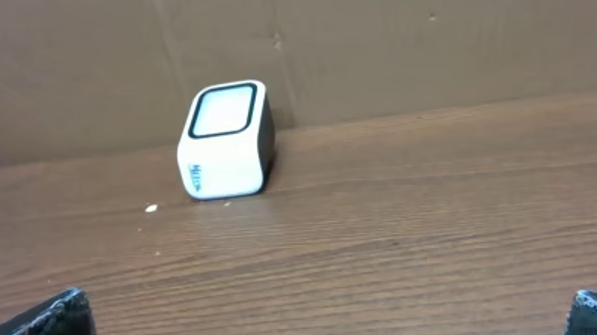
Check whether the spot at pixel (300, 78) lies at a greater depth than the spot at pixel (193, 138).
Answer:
yes
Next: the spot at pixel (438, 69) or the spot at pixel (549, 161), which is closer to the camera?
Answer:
spot at pixel (549, 161)
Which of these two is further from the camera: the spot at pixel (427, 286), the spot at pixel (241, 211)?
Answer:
spot at pixel (241, 211)
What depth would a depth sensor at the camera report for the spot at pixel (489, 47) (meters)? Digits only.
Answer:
0.573
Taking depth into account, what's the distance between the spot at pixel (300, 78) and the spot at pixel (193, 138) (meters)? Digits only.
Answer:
0.177
